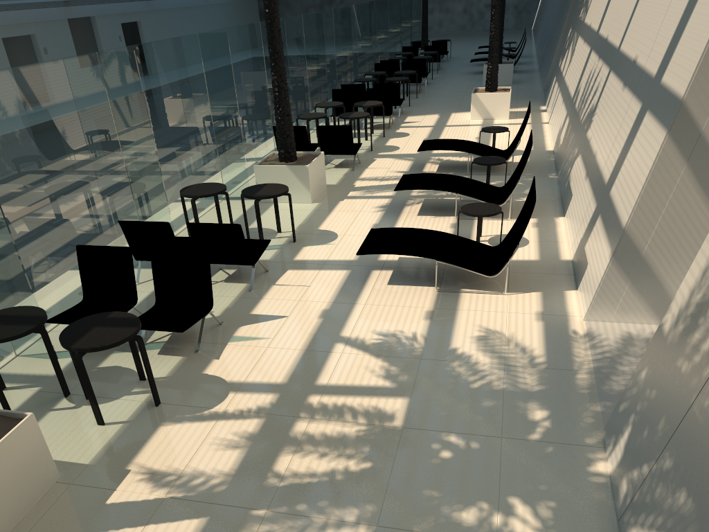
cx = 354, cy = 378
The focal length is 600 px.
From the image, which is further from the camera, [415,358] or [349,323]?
[349,323]

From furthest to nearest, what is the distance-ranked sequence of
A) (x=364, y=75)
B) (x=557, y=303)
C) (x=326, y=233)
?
(x=364, y=75), (x=326, y=233), (x=557, y=303)

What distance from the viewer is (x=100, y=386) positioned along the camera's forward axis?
5937 mm

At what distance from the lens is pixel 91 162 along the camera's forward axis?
7.45 m

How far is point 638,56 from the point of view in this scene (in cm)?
735

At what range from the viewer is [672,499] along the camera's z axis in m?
3.46

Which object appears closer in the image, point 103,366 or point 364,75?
point 103,366

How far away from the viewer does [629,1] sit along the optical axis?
29.2ft

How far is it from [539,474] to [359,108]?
650 inches

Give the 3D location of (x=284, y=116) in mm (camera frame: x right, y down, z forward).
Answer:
(-1184, -4451, 10273)

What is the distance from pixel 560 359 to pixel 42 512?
4.73 metres

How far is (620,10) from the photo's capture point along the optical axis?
372 inches

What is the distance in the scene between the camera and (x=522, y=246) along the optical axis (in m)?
8.41

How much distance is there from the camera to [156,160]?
7.98 m

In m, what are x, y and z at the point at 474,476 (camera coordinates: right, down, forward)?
(0.92, 0.75, 4.60)

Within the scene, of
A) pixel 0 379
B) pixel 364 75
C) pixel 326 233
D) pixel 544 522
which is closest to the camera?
pixel 544 522

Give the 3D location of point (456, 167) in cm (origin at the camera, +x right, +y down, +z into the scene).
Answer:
(205, -424, 1212)

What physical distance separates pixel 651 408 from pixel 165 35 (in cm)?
3285

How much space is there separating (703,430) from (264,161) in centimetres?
922

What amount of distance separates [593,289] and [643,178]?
1205 millimetres

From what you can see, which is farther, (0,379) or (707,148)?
(0,379)

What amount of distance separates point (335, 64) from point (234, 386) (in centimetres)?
1460

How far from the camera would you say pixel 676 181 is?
5.60 metres
